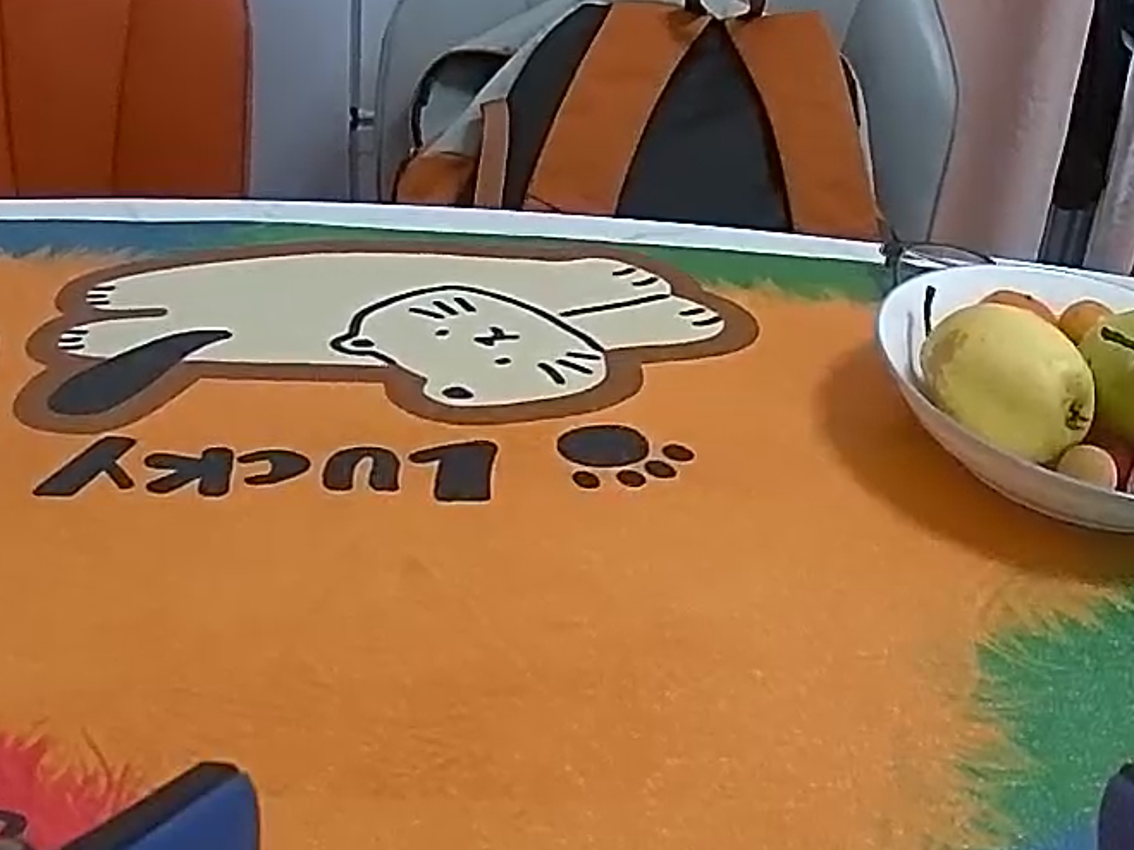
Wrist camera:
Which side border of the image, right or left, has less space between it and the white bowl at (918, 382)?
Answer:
Right.
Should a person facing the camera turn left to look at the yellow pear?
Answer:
Yes.
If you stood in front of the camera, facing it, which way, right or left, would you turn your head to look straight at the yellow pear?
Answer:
Left.
